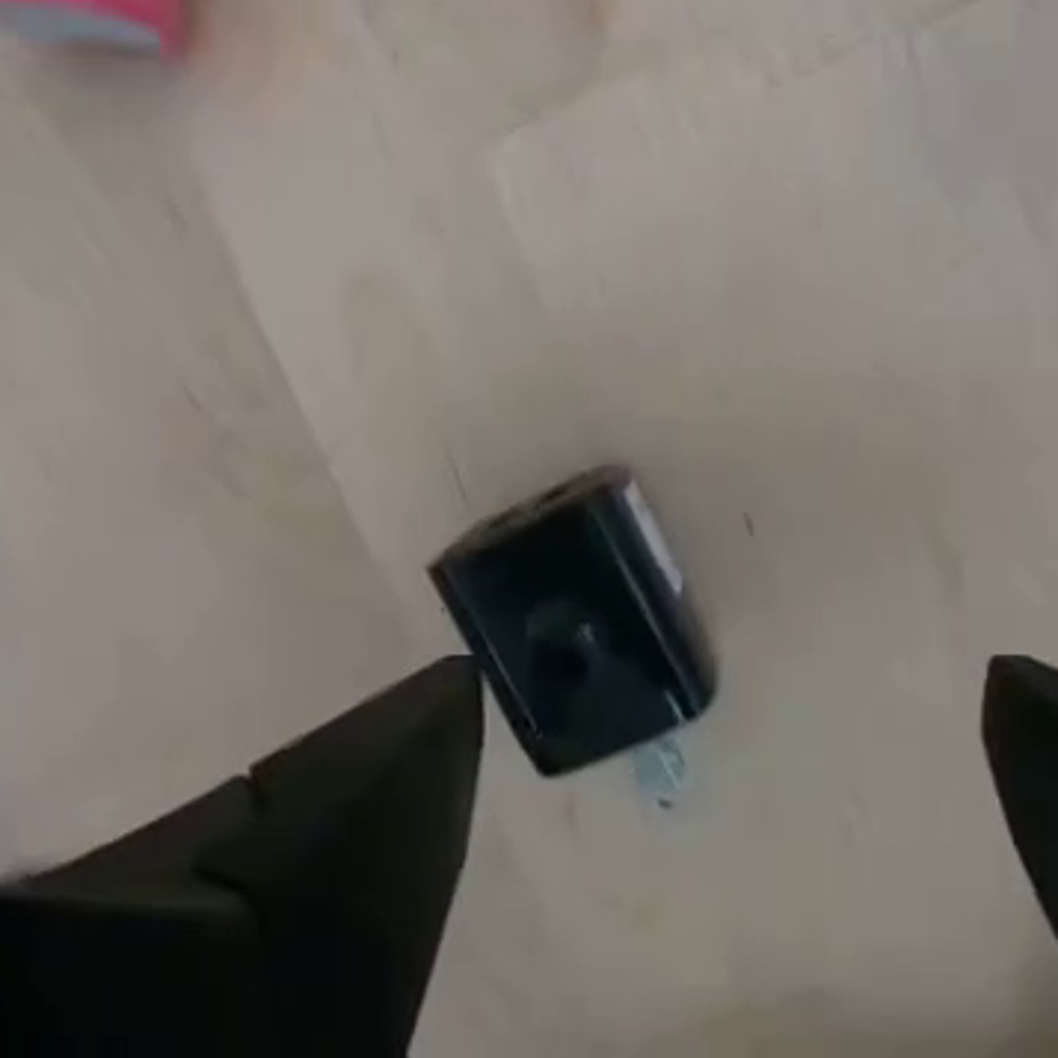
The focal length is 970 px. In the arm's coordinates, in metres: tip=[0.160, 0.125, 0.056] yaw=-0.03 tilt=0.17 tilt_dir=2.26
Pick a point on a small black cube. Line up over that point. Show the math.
Small black cube: at (576, 620)
Going straight down, the gripper lands at: (742, 550)
Offset right in the image: about -0.024 m
Offset up in the image: about -0.004 m
Image right, in the arm's axes = (cos(yaw), sin(yaw)) = (cos(-0.03), sin(-0.03)) = (1.000, -0.030)
Image up, in the arm's axes = (-sin(yaw), cos(yaw)) = (0.030, 1.000)
Move = offset right * image right + offset up * image up = -0.024 * (1.000, -0.030) + (-0.004) * (0.030, 1.000) = (-0.024, -0.003) m
New position = tip + move = (0.160, 0.125) + (-0.024, -0.003) = (0.136, 0.122) m
Length of the move = sqrt((-0.024)^2 + (-0.003)^2) = 0.024 m
Lined up before moving (within 0.02 m)? 0.024 >= 0.02, so no
